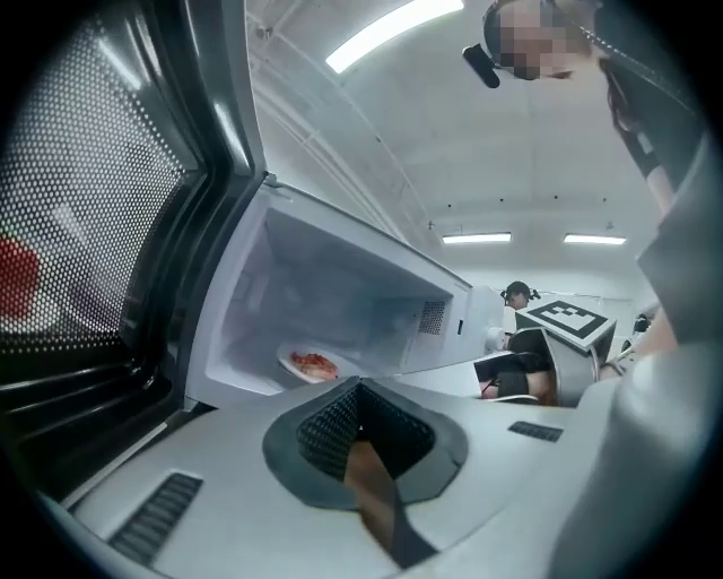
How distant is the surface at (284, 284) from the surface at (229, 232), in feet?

0.9 feet

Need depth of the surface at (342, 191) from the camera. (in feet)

8.6 feet

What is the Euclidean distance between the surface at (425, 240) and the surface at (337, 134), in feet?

9.7 feet

